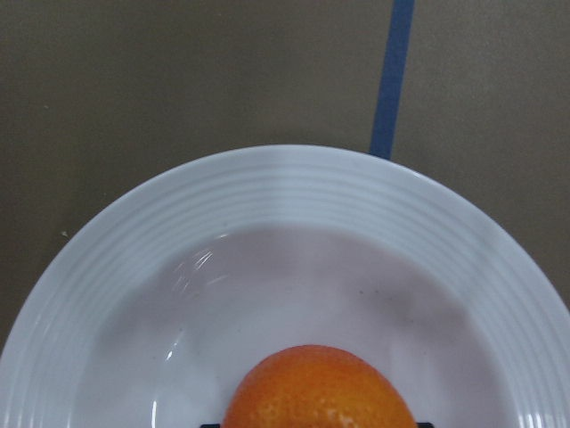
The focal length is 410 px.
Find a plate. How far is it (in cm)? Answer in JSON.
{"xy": [250, 253], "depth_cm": 16.7}
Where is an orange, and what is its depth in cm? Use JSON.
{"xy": [307, 385], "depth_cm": 13.1}
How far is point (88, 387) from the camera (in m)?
0.158
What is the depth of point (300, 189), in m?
0.156
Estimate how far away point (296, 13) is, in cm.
19.6
